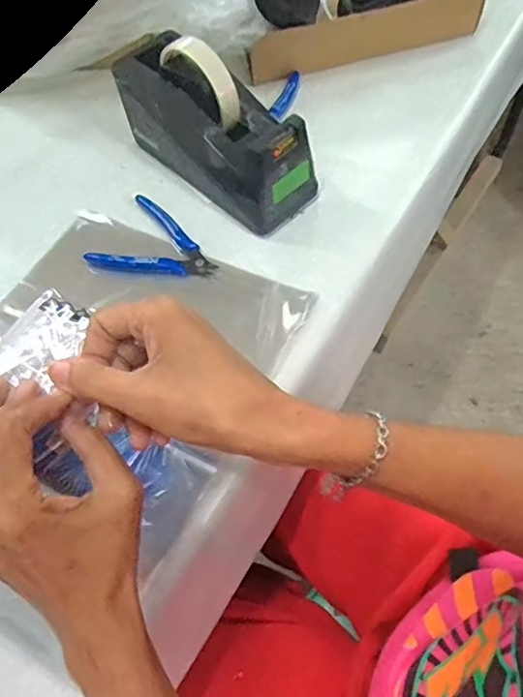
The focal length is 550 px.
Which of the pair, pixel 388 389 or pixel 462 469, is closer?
pixel 462 469

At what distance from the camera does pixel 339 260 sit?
0.490 metres

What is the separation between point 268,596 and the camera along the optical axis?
1.883ft

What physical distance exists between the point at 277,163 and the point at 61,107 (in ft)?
0.985

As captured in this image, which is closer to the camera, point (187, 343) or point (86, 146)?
point (187, 343)

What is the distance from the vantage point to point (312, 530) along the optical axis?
0.567 metres

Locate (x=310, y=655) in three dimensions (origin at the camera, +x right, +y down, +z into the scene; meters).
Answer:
(0.048, 0.301, 0.536)

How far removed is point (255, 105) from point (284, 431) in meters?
0.341

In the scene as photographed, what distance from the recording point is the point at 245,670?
0.525 metres

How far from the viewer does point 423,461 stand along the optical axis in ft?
0.927

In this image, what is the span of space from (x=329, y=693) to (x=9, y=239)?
53.1 cm

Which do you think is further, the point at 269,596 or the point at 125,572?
the point at 269,596

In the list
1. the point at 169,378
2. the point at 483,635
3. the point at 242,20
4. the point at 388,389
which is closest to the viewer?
the point at 169,378

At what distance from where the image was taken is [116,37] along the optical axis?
1.799ft

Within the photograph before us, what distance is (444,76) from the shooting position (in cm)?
59.3

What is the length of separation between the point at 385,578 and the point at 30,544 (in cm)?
39.7

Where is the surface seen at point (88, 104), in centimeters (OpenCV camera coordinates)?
(-19.2, -27.2, 61.0)

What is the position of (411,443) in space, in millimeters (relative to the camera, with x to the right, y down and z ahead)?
(77, 49, 283)

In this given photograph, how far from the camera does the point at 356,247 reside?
0.493 metres

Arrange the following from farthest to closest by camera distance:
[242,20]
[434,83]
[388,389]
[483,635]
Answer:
1. [388,389]
2. [434,83]
3. [242,20]
4. [483,635]

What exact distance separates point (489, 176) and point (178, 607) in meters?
1.259

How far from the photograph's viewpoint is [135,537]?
284 millimetres

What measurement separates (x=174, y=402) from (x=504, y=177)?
1420 millimetres
